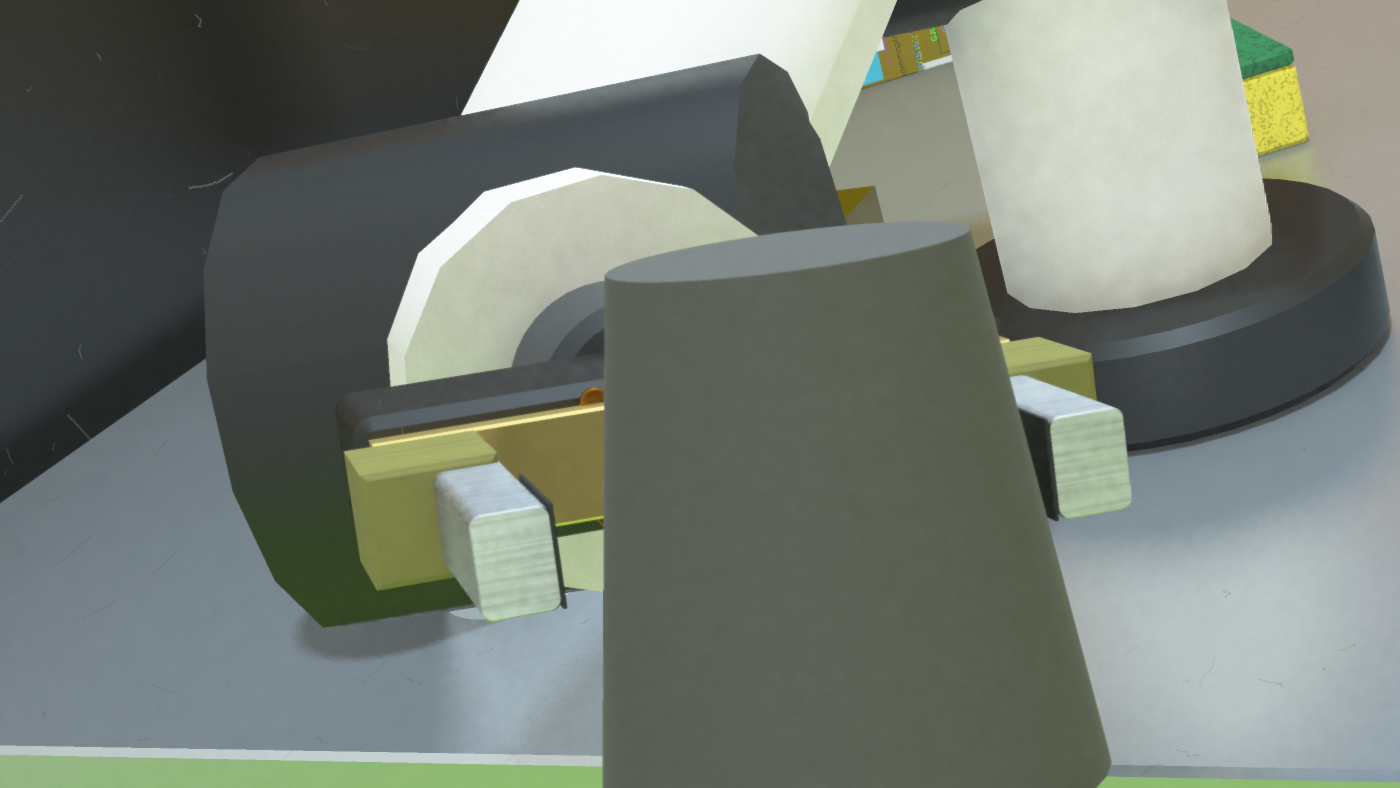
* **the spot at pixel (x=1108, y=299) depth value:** 85cm.
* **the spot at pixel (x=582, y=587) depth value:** 57cm.
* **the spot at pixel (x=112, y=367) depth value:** 116cm.
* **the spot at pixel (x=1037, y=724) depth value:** 39cm.
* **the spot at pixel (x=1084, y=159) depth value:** 84cm.
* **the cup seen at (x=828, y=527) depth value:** 38cm.
